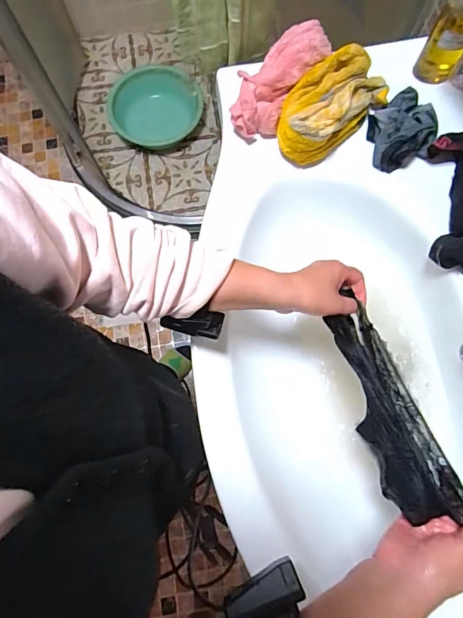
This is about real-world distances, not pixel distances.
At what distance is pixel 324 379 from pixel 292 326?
0.097 m

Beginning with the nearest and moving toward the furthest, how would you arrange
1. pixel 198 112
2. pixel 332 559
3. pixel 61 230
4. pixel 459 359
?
1. pixel 61 230
2. pixel 332 559
3. pixel 459 359
4. pixel 198 112

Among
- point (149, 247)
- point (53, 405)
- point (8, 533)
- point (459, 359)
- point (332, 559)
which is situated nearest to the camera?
point (8, 533)

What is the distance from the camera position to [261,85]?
1.913ft

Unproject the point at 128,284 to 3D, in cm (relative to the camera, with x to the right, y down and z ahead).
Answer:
(-9.8, -2.3, 38.2)

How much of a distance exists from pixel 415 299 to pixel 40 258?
0.540 meters

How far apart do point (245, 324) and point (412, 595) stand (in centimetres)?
36.2

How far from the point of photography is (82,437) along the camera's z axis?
0.267m

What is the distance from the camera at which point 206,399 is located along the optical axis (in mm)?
544

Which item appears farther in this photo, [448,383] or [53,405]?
[448,383]

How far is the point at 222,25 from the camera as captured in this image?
604 millimetres

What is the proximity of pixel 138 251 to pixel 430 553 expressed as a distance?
37.6 centimetres

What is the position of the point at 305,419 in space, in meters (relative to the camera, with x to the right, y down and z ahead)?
(0.110, 0.165, 0.632)

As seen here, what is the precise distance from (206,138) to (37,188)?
146.7 centimetres

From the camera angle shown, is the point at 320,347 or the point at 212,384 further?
the point at 320,347

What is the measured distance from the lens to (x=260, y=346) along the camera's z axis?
631mm

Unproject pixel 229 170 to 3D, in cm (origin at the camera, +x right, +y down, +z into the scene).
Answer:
(-0.4, -20.9, 60.8)

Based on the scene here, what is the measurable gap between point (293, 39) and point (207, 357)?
18.65 inches

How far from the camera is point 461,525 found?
409 millimetres

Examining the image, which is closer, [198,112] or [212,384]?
[212,384]

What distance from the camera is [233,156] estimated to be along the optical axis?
0.612 m

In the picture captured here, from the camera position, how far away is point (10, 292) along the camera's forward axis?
22.6 cm

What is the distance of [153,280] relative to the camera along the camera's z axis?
0.386 metres
